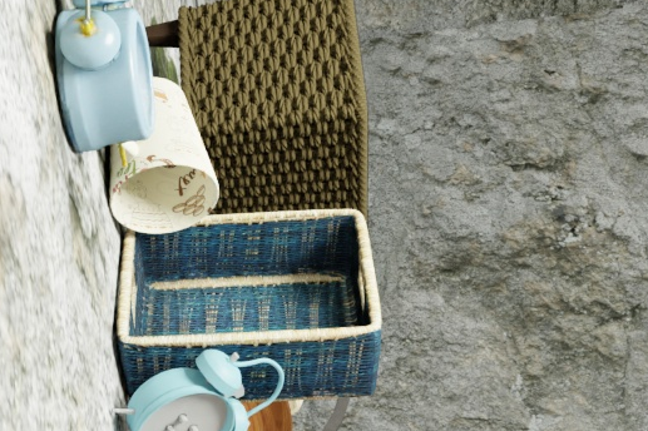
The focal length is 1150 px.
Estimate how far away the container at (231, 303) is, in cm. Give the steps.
Opposite edges: (116, 308), (380, 308)
Physical size: about 20.0 cm
Size in the image = 380 - 116 = 264 px
Depth = focal length * physical size / size in the image = 1150 * 20.0 / 264 = 87.1 cm
